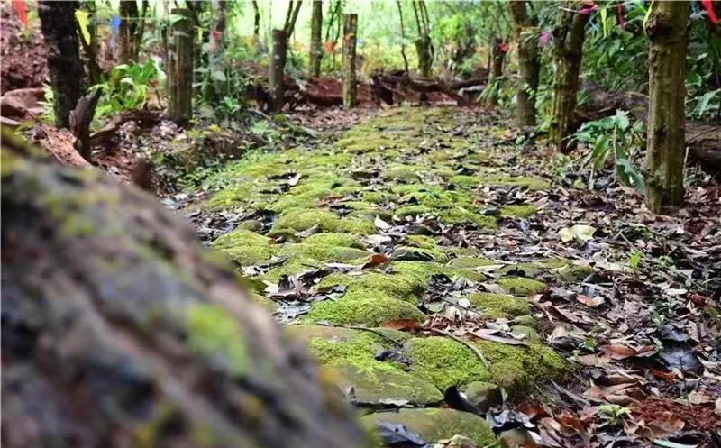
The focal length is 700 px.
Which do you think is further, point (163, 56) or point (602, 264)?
point (163, 56)

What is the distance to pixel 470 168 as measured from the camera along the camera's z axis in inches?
217

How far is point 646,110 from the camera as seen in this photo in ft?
17.8

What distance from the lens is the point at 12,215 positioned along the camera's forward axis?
508mm

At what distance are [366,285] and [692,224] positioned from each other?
7.76 feet

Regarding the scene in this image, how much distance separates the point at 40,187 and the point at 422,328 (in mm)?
1647

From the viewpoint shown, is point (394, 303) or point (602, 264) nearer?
point (394, 303)

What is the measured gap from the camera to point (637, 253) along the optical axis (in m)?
3.20

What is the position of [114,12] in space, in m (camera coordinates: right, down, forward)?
(-3.45, -2.97, 9.85)

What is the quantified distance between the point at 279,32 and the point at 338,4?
7.23 meters

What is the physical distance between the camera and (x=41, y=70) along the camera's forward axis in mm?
9188

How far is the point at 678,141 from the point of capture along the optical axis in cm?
401

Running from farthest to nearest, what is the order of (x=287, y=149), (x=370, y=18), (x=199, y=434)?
(x=370, y=18) → (x=287, y=149) → (x=199, y=434)

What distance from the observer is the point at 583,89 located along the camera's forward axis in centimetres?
705

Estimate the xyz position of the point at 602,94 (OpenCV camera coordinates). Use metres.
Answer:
(2.31, -1.24, 6.71)

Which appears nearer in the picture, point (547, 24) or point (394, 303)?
point (394, 303)

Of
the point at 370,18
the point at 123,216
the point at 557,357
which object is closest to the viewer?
the point at 123,216

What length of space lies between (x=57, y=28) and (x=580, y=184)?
11.1 feet

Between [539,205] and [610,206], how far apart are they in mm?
417

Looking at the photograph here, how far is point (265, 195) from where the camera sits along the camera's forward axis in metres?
4.48

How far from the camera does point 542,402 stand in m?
1.86

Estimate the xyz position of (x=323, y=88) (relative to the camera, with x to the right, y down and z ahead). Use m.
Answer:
(-0.66, -2.39, 12.44)

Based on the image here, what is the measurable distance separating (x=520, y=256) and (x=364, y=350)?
1542 millimetres
